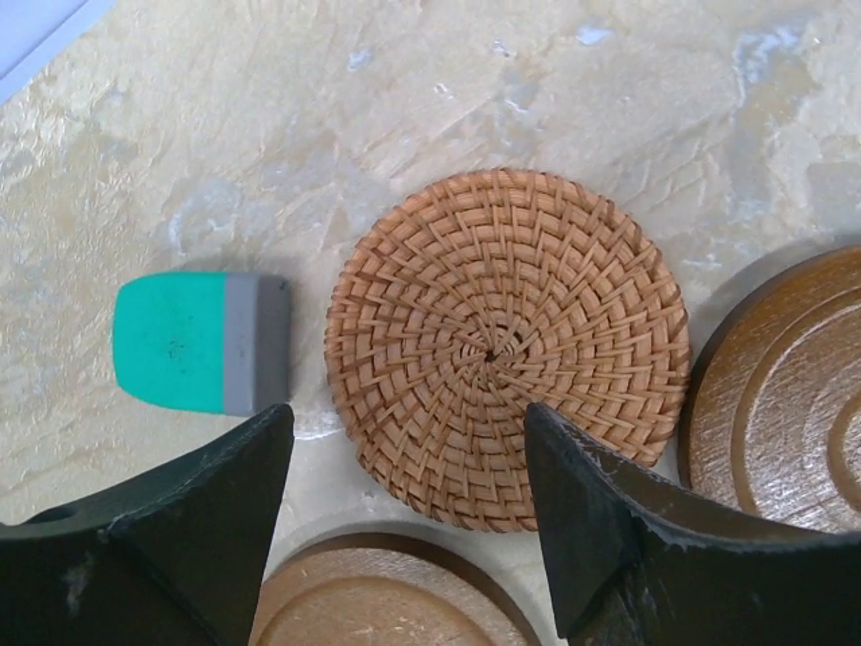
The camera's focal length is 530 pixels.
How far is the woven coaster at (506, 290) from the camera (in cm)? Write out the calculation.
Actual span ≈ 10.4 cm
Edges: (347, 432), (661, 259)
Span in pixels = √((661 − 347)² + (432 − 259)²) = 359 px
Depth = focal length × actual span ÷ span in pixels = 530 × 10.4 ÷ 359 = 15.4 cm
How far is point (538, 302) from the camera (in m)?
0.150
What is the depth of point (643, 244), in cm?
14.3
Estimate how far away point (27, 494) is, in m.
0.195
